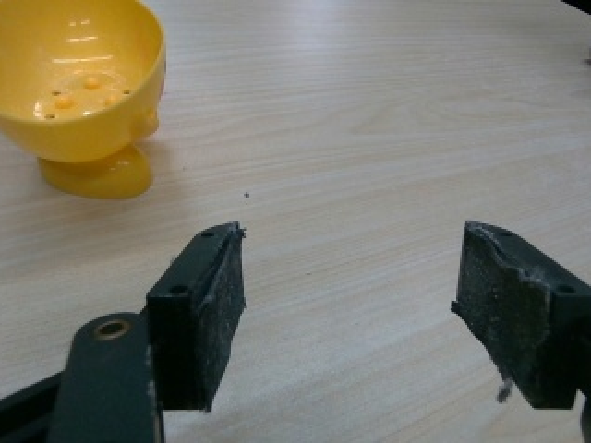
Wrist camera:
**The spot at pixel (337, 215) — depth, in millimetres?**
211

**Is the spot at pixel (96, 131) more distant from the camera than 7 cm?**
yep

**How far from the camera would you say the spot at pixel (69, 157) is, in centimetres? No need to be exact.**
16

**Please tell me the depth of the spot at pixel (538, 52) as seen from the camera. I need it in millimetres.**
423

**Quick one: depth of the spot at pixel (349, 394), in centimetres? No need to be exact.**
15

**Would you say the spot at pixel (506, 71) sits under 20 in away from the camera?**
yep

